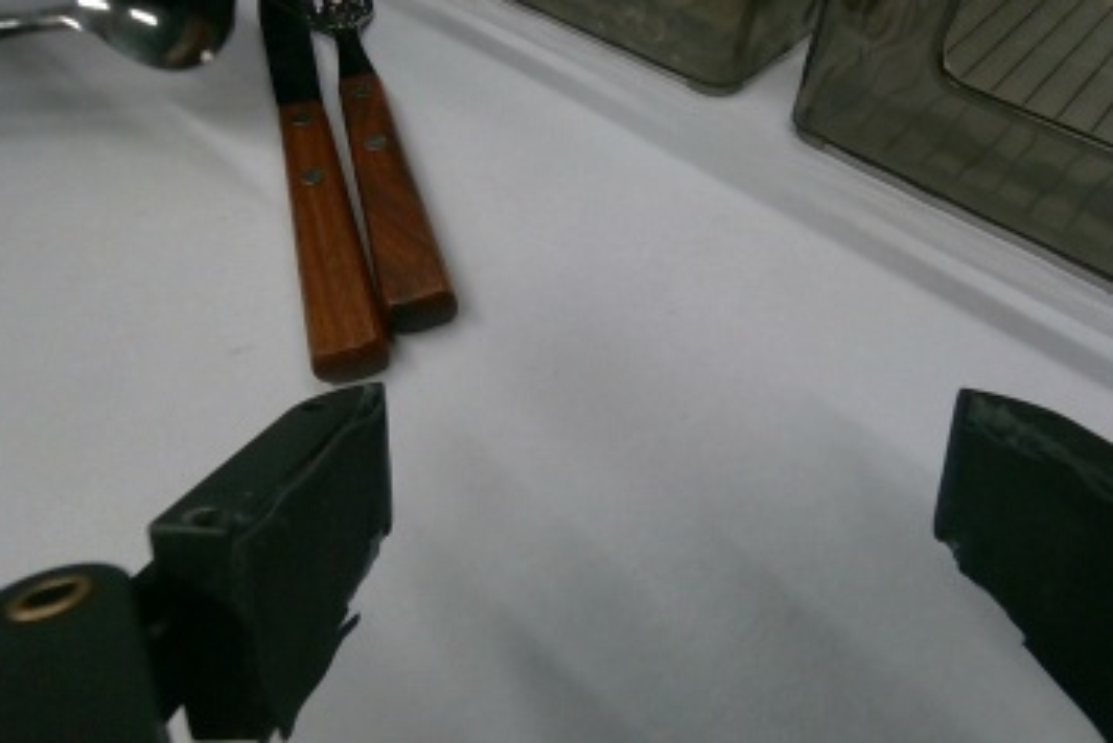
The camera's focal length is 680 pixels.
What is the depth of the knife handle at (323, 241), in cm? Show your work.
True size: about 1.5 cm
Edges: (295, 245), (357, 237)
Apparent size = sqrt((357 - 295)^2 + (245 - 237)^2) = 63 px
Distance from the camera = focal length * true size / apparent size = 680 * 1.5 / 63 = 16.2 cm
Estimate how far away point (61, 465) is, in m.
0.136
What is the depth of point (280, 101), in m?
0.197
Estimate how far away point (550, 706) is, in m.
0.110
